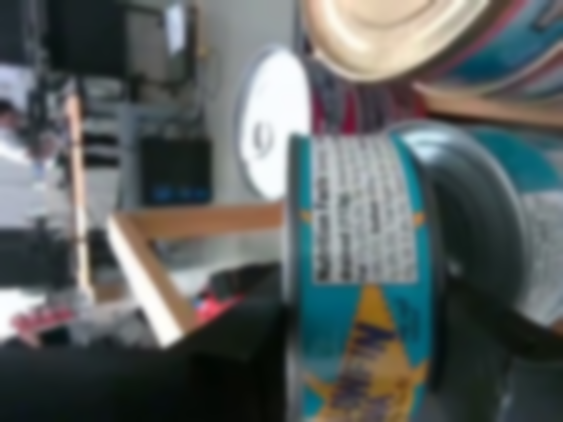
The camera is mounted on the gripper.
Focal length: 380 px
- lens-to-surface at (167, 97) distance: 308 centimeters
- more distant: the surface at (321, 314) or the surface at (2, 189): The surface at (2, 189)
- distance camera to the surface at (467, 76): 10 centimeters
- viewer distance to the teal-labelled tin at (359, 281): 8 centimeters
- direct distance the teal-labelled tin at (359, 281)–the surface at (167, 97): 326 centimeters
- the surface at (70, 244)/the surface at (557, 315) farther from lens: The surface at (70, 244)
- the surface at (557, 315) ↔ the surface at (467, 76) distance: 9 centimeters
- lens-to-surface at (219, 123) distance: 257 centimeters
